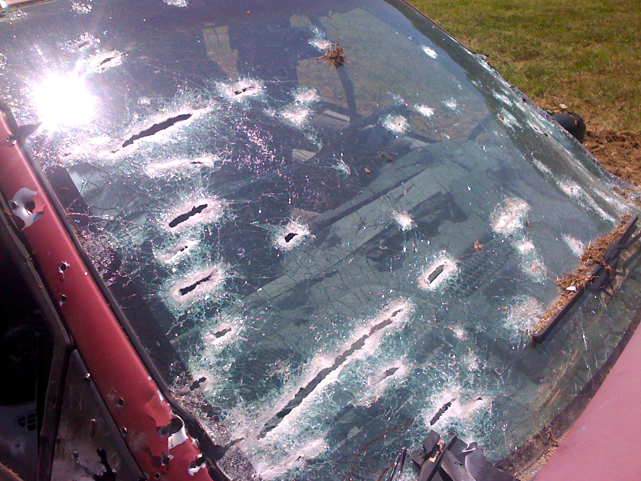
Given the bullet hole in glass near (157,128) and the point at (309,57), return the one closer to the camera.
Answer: the bullet hole in glass near (157,128)
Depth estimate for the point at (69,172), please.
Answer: about 101.9 cm
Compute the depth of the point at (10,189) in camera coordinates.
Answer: about 97.0 cm
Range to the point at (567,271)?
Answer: about 112.9 cm
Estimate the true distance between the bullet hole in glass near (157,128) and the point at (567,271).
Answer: about 77.1 cm
